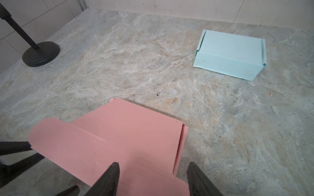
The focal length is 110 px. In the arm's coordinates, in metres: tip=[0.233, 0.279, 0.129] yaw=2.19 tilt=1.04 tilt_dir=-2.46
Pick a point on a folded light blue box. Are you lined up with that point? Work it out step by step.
Folded light blue box: at (229, 54)
Going straight down, the gripper lands at: (151, 170)
Offset right in the picture ~ 0.190 m
Offset up in the picture ~ 0.238 m
Picture right, in the arm's axes = (cos(yaw), sin(yaw)) = (cos(2.19), sin(2.19)) = (-0.580, 0.814)
Picture up, in the arm's axes = (-sin(yaw), cos(yaw)) = (-0.814, -0.580)
Move = offset right * picture right + offset up * picture up = 0.190 * (-0.580, 0.814) + 0.238 * (-0.814, -0.580) = (-0.304, 0.017) m
Target = tip + move = (0.233, 0.279) + (-0.304, 0.017) = (-0.071, 0.296) m
Length of the move = sqrt((-0.304)**2 + 0.017**2) = 0.304 m
Lined up (within 0.02 m)? 0.304 >= 0.02, so no
